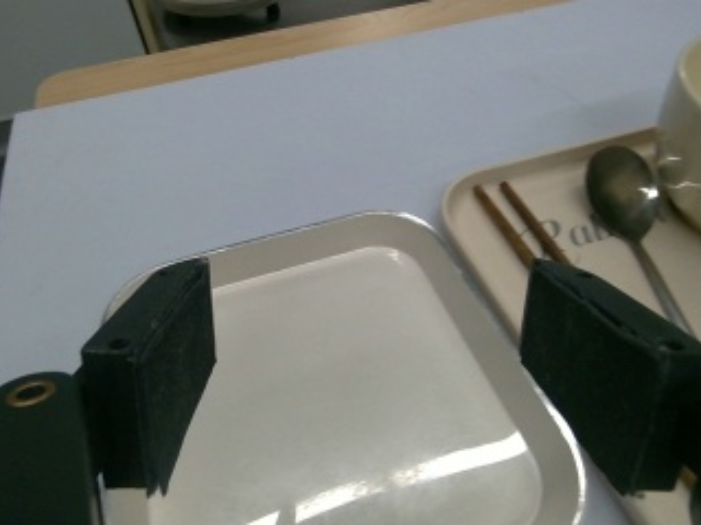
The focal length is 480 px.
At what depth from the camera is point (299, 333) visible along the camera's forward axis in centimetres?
20.3

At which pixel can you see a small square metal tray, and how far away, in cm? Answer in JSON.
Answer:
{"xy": [336, 362], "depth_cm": 19.4}

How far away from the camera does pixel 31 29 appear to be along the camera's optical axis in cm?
107.3

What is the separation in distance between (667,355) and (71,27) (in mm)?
1390

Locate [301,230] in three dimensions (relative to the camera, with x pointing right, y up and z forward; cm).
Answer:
(-2.3, 1.5, 21.9)

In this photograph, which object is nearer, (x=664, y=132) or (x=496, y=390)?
(x=496, y=390)

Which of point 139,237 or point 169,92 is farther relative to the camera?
point 169,92

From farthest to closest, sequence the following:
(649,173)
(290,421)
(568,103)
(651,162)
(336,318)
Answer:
(568,103)
(651,162)
(649,173)
(336,318)
(290,421)

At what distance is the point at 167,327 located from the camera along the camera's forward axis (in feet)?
0.24

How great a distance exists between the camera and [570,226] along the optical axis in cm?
24.3

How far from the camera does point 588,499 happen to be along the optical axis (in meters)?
0.17

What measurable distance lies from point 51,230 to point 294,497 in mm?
189

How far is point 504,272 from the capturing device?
225 mm

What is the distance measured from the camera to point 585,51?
359mm

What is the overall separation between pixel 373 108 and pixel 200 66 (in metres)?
0.17

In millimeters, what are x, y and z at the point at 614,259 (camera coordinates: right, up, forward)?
(123, 2, 231)

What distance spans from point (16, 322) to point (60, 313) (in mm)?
19

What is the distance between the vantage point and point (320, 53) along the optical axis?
14.12 inches
